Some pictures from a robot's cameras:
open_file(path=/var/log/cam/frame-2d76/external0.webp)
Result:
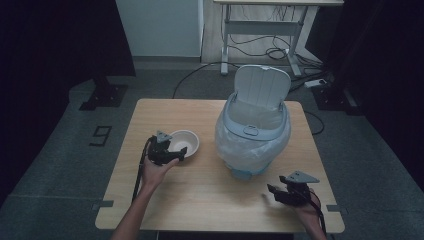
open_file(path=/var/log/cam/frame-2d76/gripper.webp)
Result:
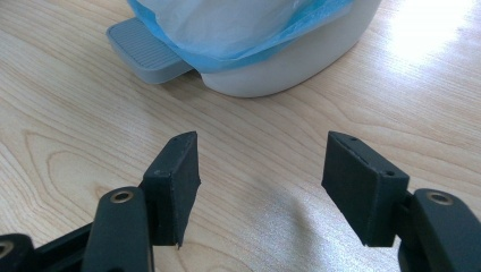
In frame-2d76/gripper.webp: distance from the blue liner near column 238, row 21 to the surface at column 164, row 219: 3.6 inches
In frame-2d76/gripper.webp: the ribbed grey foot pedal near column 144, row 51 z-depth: 6.1 inches
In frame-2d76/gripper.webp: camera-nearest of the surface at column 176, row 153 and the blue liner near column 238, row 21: the surface at column 176, row 153
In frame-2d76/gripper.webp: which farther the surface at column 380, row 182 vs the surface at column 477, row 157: the surface at column 477, row 157
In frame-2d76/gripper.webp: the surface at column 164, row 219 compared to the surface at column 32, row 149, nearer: the surface at column 164, row 219
